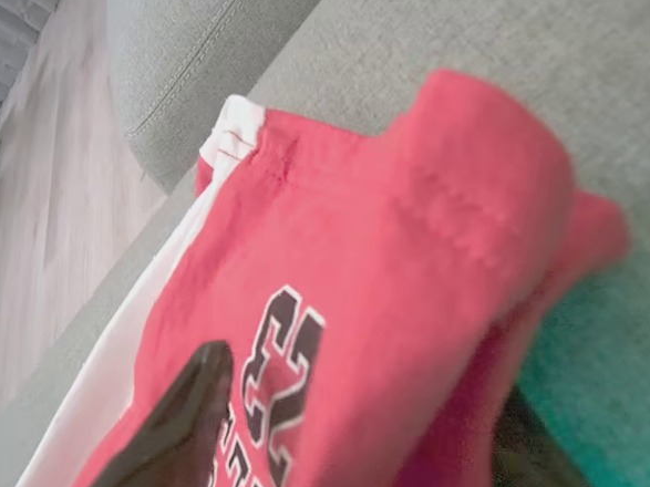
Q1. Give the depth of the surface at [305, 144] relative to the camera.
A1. 14.5 centimetres

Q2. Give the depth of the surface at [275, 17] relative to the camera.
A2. 40.3 centimetres

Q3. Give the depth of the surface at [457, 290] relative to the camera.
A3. 7.0 centimetres

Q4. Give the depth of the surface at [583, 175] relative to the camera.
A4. 9.8 centimetres

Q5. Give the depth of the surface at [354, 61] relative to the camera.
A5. 17.4 centimetres

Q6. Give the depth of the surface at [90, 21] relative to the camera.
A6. 244.5 centimetres

